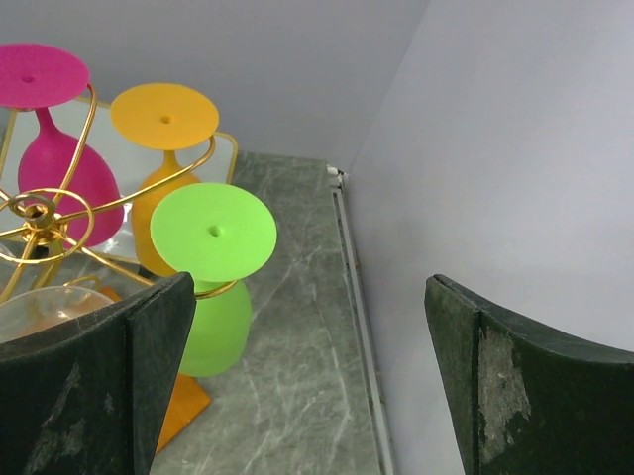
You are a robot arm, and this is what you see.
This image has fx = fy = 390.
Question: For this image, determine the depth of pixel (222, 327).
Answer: about 11.7 in

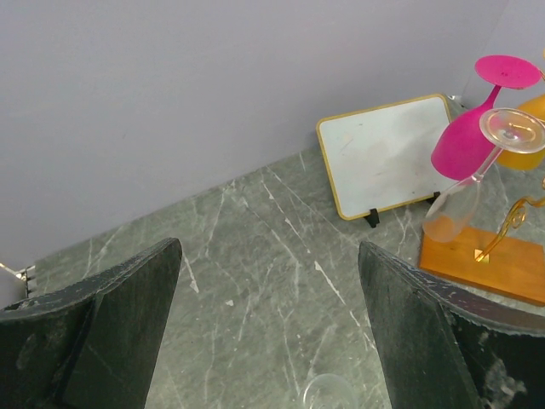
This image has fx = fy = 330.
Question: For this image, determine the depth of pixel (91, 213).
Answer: about 25.9 in

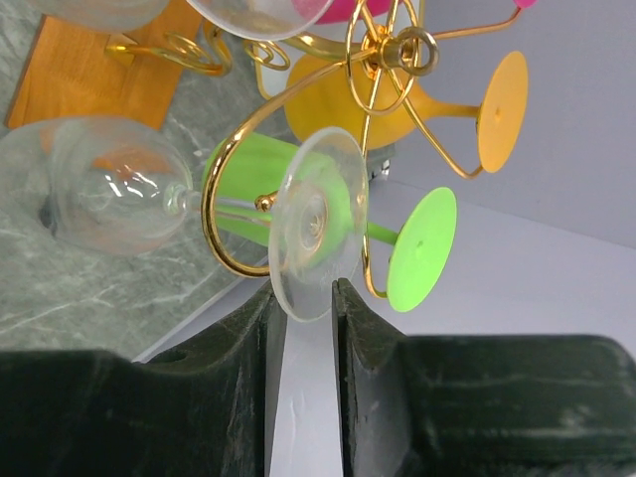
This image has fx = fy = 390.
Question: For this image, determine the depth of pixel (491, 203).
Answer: about 26.2 in

